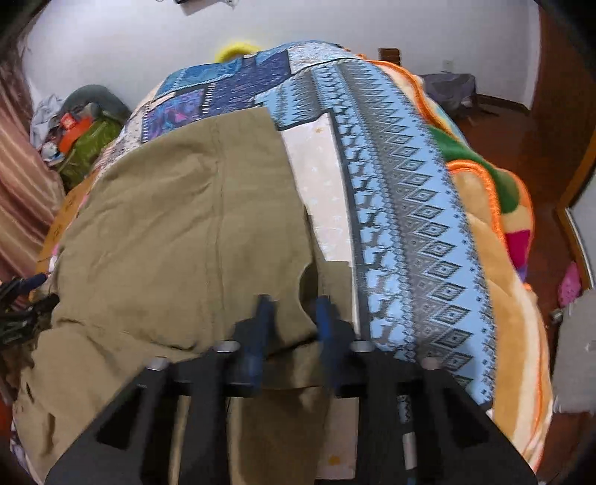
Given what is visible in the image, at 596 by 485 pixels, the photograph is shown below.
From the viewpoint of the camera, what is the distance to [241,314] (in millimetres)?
135

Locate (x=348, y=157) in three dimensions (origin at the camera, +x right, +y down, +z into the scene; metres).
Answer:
(0.048, -0.076, 0.182)

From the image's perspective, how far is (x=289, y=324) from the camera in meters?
0.125

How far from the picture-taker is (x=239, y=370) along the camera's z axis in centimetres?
7.0

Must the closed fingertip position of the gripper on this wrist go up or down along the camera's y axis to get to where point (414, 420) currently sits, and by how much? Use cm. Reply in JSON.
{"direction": "down", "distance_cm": 2.0}

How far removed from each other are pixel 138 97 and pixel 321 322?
5.821ft

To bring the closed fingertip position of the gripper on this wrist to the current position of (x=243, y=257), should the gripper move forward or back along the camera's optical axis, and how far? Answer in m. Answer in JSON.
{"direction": "forward", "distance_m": 0.021}

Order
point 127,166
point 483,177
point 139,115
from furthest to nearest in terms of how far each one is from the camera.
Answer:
1. point 139,115
2. point 127,166
3. point 483,177

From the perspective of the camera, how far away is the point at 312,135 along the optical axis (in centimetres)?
20.7

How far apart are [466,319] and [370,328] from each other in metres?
0.062

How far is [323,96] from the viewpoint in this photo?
22.5 centimetres

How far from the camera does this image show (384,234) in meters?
0.147

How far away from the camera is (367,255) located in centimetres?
14.6

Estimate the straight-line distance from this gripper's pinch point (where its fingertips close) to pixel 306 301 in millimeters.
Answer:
11

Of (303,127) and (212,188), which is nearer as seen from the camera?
(212,188)

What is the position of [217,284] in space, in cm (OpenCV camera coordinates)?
(-4.9, 2.4, 14.6)

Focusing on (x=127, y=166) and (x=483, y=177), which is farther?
(x=127, y=166)

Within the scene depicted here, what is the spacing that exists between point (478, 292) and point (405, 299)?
5.1cm

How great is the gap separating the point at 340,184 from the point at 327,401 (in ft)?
0.506

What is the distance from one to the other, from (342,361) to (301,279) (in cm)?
6.9

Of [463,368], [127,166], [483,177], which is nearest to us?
[463,368]

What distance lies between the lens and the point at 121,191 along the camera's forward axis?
20.4 cm

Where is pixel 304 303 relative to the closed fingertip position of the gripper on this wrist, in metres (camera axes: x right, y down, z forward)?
(0.007, -0.003, 0.005)

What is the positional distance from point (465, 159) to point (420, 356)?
0.513ft

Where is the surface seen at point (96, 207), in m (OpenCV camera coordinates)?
(-0.233, -0.048, 0.200)

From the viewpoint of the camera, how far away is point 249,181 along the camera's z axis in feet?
0.614

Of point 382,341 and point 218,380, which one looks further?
point 382,341
